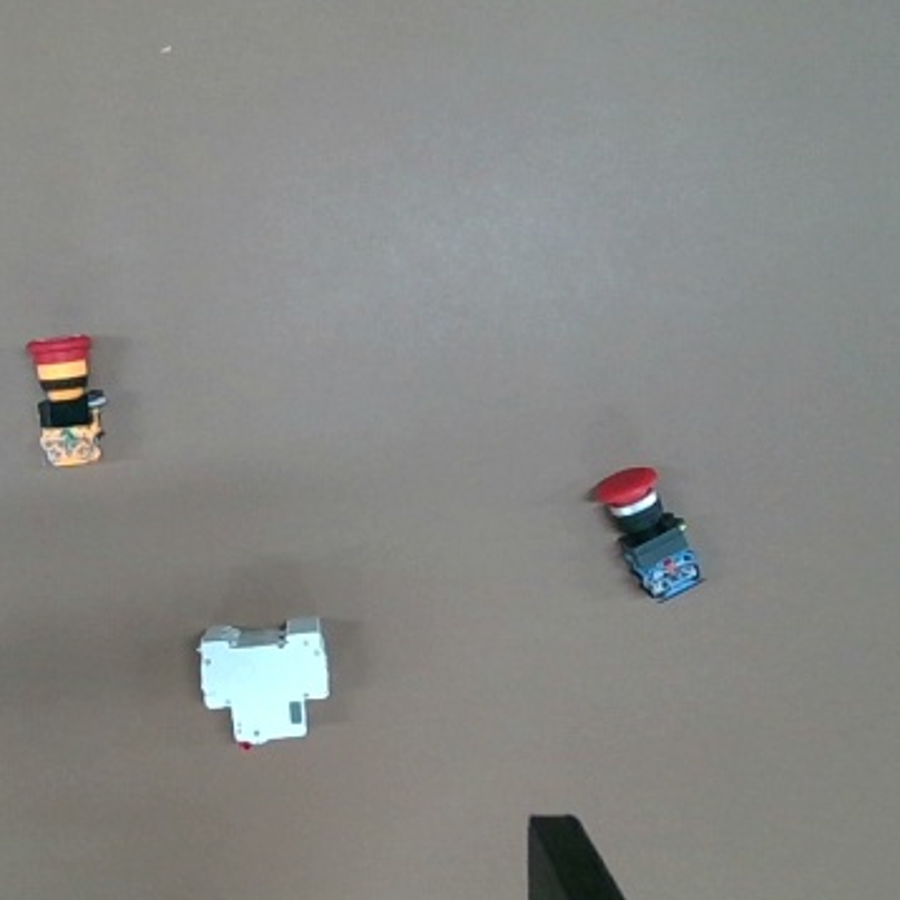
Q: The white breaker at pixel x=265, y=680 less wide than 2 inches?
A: no
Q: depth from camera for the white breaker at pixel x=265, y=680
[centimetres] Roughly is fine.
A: 60
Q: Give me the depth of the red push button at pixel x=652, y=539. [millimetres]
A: 590
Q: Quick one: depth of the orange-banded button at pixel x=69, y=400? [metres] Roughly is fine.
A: 0.58
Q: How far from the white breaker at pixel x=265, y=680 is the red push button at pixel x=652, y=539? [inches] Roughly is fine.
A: 10
